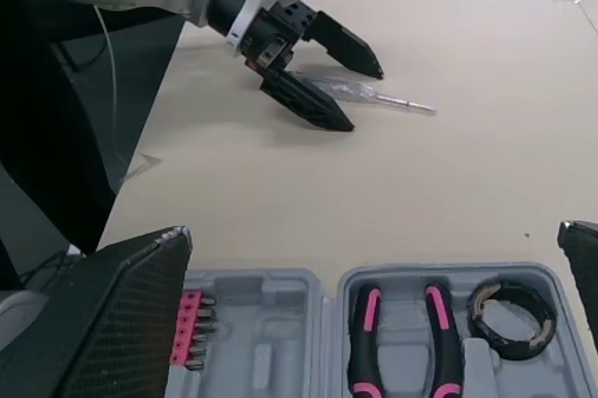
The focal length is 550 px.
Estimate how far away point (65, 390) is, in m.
0.057
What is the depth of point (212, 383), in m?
0.277
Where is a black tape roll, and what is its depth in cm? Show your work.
Location: (522, 296)
Edge pixels: (474, 290), (546, 345)
Apparent size = sqrt((546 - 474)^2 + (345 - 290)^2) = 91 px
True size ≈ 4.5 cm
Depth = focal length * true size / apparent size = 550 * 4.5 / 91 = 27.2 cm
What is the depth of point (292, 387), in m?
0.271
